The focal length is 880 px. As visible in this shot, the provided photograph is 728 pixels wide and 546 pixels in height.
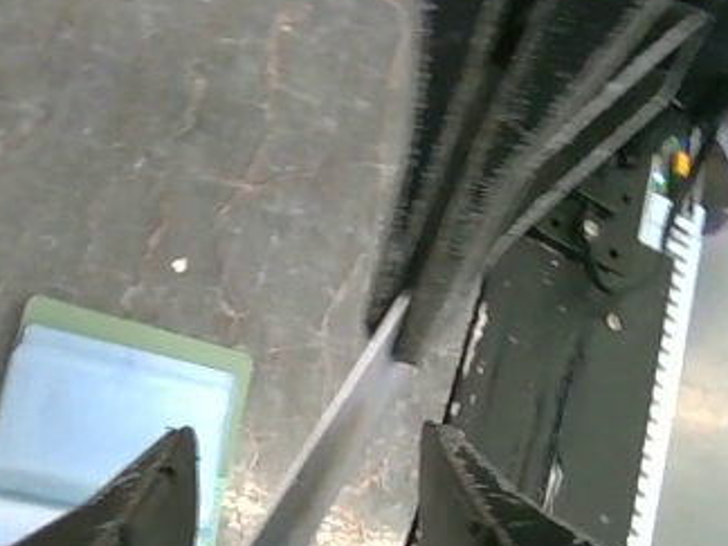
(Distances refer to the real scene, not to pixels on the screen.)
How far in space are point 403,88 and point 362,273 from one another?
120mm

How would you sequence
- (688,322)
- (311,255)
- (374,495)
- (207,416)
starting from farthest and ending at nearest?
(688,322) → (311,255) → (374,495) → (207,416)

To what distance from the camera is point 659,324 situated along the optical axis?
1.697ft

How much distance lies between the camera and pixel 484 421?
451 millimetres

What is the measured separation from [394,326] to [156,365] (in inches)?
9.82

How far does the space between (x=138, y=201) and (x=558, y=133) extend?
31.6 cm

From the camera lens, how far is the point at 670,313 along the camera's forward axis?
1.722 feet

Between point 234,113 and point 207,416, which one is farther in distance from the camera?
point 234,113

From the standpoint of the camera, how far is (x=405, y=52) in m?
0.522

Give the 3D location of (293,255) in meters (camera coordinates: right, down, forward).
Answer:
(-0.036, -0.009, 0.444)

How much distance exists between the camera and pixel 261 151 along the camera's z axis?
459 mm

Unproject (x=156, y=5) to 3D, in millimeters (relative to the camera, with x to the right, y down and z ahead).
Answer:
(-110, -140, 466)

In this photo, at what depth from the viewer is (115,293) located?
15.76 inches

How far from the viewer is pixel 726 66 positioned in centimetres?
43.3

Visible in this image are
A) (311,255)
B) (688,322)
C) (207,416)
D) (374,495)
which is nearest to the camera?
(207,416)

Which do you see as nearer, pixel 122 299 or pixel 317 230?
pixel 122 299

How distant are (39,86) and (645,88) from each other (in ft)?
1.078

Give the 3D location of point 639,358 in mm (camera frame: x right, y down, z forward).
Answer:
(155, 49, 503)

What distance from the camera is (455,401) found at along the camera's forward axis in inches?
17.68

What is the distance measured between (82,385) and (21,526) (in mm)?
63

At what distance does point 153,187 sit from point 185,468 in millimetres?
327

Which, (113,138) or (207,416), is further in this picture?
(113,138)

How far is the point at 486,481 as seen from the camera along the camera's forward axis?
0.113 meters
